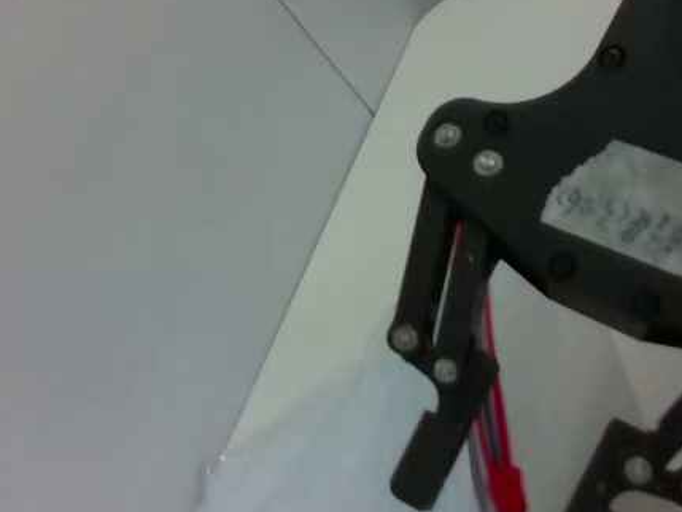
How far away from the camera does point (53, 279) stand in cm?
43.7

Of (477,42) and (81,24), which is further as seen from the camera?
(477,42)

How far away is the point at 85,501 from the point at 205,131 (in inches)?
8.21

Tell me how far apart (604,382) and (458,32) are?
14.91 inches

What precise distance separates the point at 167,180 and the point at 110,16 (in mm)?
88

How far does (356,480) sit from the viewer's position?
41.0 centimetres

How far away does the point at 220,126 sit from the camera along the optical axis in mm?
539

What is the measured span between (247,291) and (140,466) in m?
0.12

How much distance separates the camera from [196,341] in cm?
50.3

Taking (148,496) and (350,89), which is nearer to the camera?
(148,496)

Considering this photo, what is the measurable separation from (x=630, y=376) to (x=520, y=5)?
0.35 meters

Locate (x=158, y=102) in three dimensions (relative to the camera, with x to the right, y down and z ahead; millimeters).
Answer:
(-96, -81, 503)

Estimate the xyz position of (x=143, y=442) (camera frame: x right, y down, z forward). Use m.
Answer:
(-0.095, 0.091, 0.465)

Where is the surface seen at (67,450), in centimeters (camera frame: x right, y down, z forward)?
(-12.3, 8.8, 43.0)

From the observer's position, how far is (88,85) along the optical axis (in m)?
0.47

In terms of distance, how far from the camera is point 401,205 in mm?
558

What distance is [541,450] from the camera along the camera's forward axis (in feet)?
1.17

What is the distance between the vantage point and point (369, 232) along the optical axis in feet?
1.84

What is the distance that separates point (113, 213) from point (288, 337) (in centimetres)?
12.7

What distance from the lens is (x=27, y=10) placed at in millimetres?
445
